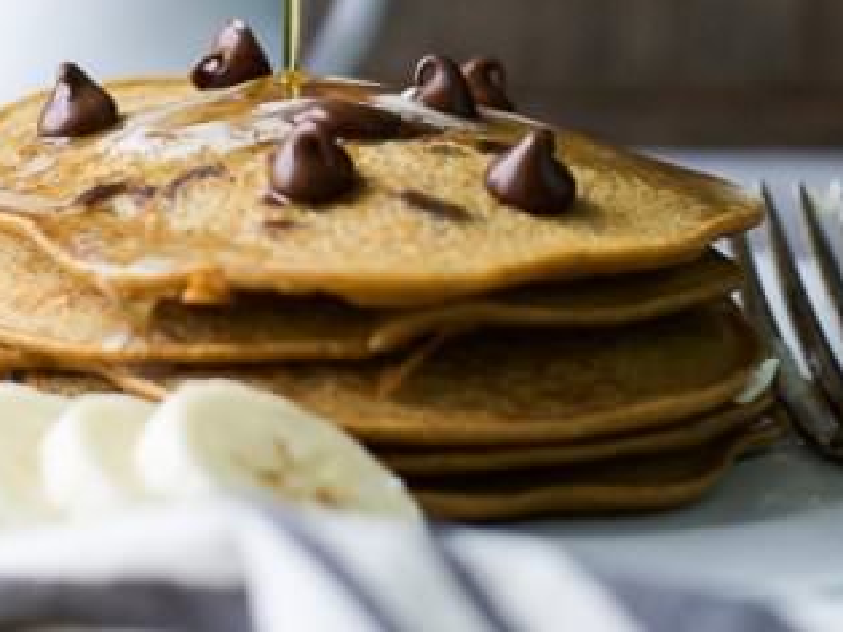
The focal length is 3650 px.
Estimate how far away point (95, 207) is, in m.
0.450
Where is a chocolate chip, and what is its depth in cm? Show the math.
Location: (354, 119)
Edges: (298, 111), (402, 129)
Apparent size = √((402 − 298)² + (129 − 111)²) = 106 px
True size ≈ 1.3 cm
Distance from the camera = focal length × true size ÷ apparent size = 3650 × 1.3 ÷ 106 = 44.8 cm
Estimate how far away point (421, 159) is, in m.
0.456
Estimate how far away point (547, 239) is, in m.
0.437
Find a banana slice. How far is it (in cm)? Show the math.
Location: (260, 453)
Edges: (145, 427), (408, 491)
Apparent size = √((408 − 145)² + (491 − 427)²) = 271 px
True size ≈ 3.0 cm
Distance from the camera = focal length × true size ÷ apparent size = 3650 × 3.0 ÷ 271 = 40.4 cm
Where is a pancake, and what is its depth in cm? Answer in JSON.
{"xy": [239, 330], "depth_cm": 43.6}
